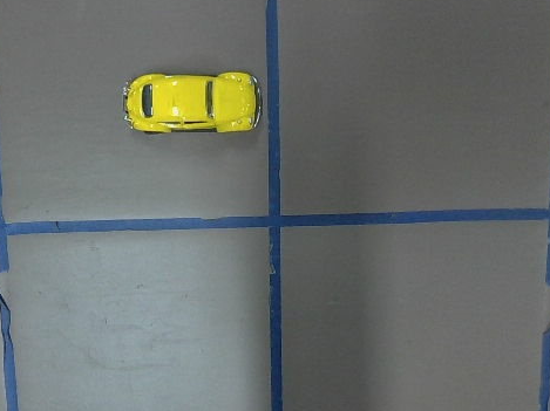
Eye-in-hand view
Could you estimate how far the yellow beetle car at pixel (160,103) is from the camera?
~0.430 m

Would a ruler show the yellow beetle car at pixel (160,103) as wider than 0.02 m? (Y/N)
Y

